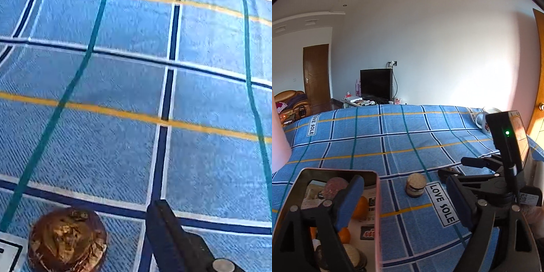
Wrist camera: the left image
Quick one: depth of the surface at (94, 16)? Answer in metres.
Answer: 0.287 m.
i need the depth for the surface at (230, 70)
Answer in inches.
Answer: 11.0 in.
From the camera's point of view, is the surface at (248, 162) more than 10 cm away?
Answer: Yes.
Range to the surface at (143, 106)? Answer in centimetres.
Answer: 23.1 cm.
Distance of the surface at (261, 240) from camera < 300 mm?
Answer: Yes.
